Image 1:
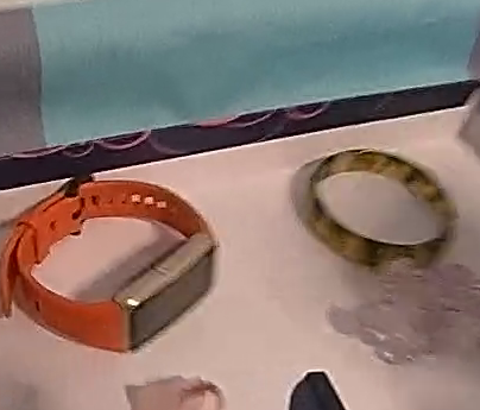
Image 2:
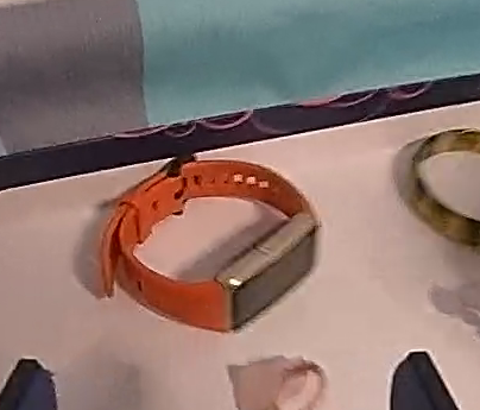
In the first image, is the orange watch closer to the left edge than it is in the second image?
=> yes
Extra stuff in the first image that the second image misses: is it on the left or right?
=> right
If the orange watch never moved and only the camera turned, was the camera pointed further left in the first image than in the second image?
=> no
